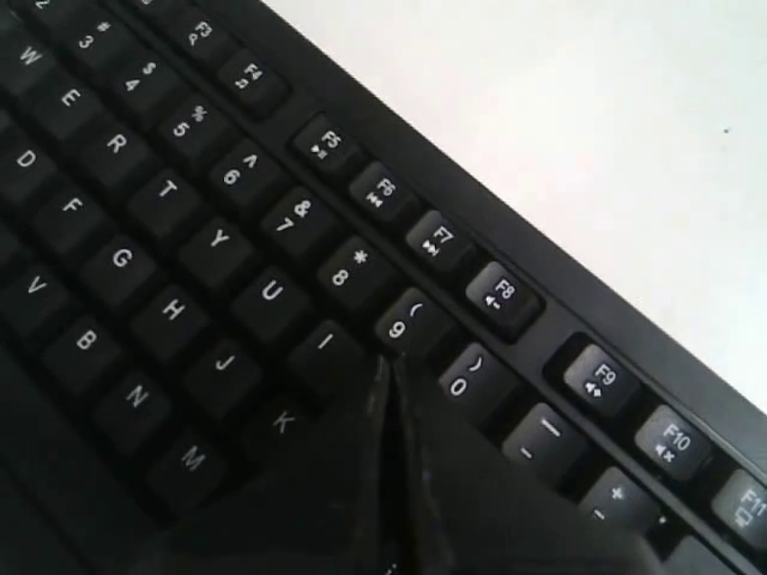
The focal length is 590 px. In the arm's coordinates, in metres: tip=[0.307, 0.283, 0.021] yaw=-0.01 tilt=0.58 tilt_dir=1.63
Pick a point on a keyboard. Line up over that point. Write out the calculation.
Keyboard: at (228, 228)
Where the gripper would land: (390, 425)
Offset right in the picture ≈ -0.040 m
Offset up in the picture ≈ 0.046 m
Picture right, in the arm's axes = (cos(yaw), sin(yaw)) = (cos(-0.01), sin(-0.01)) = (1.000, -0.010)
Picture up, in the arm's axes = (-sin(yaw), cos(yaw)) = (0.010, 1.000)
Move = offset right × picture right + offset up × picture up = -0.040 × (1.000, -0.010) + 0.046 × (0.010, 1.000) = (-0.040, 0.046) m
New position = tip + move = (0.307, 0.283) + (-0.040, 0.046) = (0.267, 0.329) m
Distance to move = √((-0.040)² + 0.046²) = 0.061 m
Lined up to begin with (within 0.02 m)? 0.061 ≥ 0.02, so no
